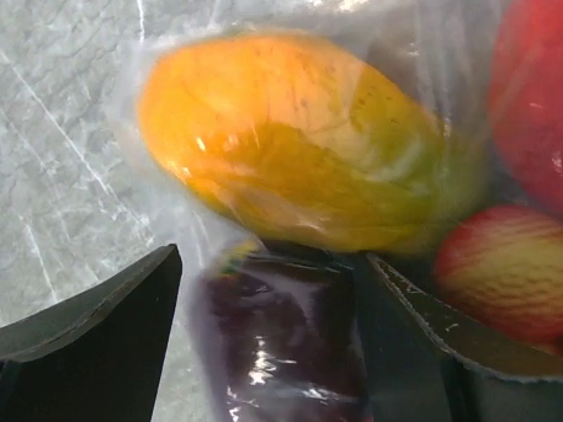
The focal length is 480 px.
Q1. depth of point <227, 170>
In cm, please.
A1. about 12.6 cm

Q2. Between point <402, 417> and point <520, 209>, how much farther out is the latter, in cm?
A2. about 2.1 cm

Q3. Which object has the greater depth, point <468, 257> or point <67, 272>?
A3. point <67, 272>

